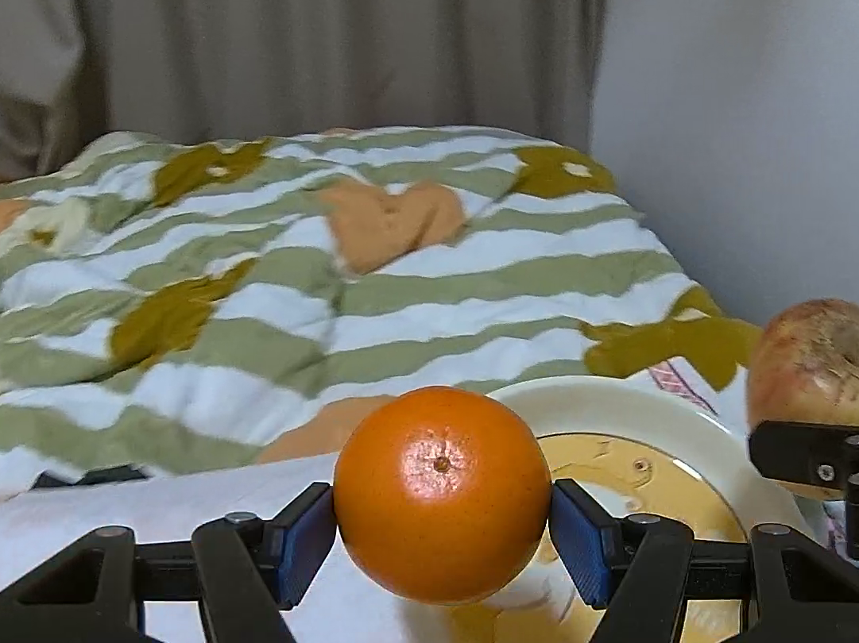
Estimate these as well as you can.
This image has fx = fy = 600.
Prompt: Before I pick it up, is the glossy orange wider than 3 in? Reply YES or NO.
Response: NO

Prompt: Work out whether the glossy orange or the cream plate is the more distant one.
Response: the cream plate

